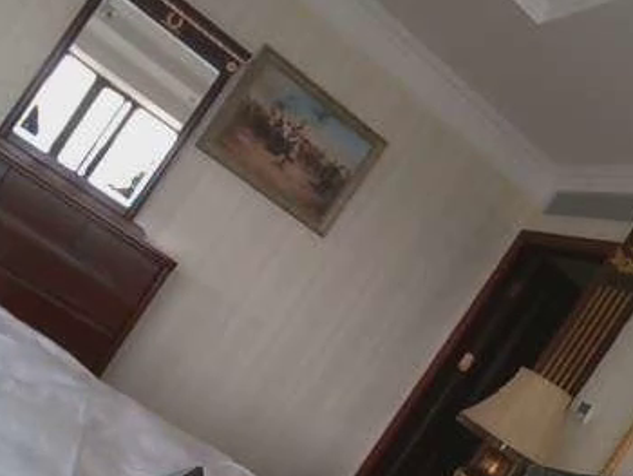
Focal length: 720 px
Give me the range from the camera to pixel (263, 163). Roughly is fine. about 365cm
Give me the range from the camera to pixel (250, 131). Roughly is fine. about 362cm
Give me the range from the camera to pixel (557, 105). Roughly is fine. about 347cm
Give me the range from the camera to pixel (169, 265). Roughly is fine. about 310cm
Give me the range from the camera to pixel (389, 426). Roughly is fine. about 396cm
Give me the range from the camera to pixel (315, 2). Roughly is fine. about 368cm
